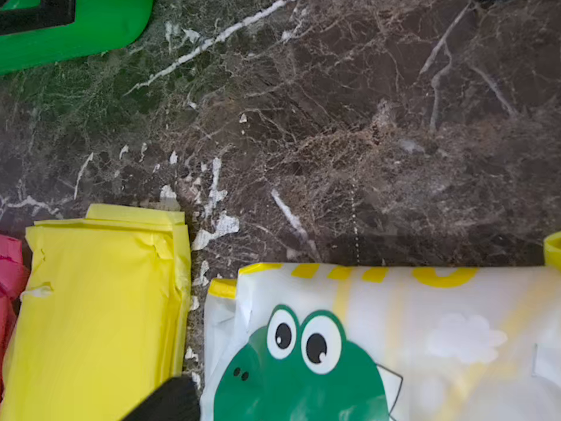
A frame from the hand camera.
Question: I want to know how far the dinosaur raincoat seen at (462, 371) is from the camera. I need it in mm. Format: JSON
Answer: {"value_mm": 156}

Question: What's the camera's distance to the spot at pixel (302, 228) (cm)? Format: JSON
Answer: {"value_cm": 25.7}

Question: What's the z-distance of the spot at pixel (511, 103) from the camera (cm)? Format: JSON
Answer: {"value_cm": 18.1}

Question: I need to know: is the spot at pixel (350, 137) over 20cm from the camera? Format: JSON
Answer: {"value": true}

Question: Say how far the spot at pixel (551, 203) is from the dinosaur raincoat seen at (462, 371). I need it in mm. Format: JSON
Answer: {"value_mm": 86}

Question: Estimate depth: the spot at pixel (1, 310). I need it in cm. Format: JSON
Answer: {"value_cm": 40.7}

